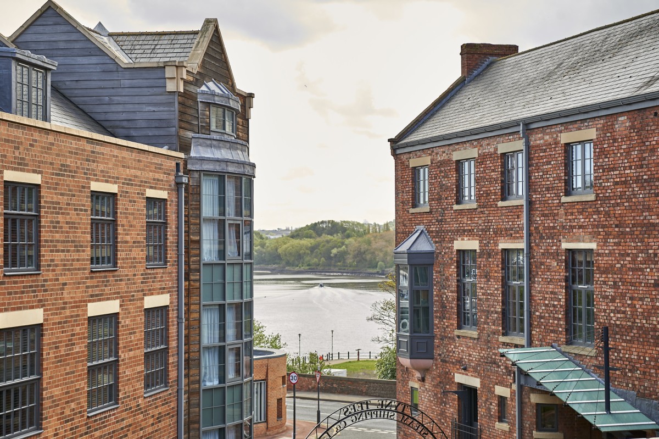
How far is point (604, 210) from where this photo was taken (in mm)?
19797

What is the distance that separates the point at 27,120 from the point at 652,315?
578 inches

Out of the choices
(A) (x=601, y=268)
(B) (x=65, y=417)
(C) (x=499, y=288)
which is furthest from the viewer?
(C) (x=499, y=288)

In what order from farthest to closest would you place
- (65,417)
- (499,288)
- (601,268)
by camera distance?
(499,288) → (601,268) → (65,417)

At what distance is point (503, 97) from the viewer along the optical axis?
25.5 metres

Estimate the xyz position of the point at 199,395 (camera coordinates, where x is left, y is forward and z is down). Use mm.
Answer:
(3681, 21719, 4975)

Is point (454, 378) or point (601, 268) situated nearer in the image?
point (601, 268)

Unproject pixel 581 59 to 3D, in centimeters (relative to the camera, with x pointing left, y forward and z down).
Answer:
(-789, 2406, -501)

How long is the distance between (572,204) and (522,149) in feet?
8.52

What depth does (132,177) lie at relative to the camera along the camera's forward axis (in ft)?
63.9

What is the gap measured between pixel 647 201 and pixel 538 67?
28.8 ft

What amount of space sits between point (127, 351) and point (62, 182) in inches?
186

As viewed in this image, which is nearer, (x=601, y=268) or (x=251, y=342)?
(x=601, y=268)

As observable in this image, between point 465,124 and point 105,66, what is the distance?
37.9 feet

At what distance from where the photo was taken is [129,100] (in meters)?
22.0

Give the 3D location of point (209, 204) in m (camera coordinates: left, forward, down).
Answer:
(3.47, 22.23, -0.43)

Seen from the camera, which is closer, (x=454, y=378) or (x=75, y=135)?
(x=75, y=135)

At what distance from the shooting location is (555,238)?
69.9 ft

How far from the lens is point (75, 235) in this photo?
56.7 ft

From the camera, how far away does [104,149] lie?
60.4 feet

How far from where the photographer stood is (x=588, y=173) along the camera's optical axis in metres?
20.5

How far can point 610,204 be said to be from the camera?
64.3 ft

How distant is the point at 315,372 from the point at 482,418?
3077 cm
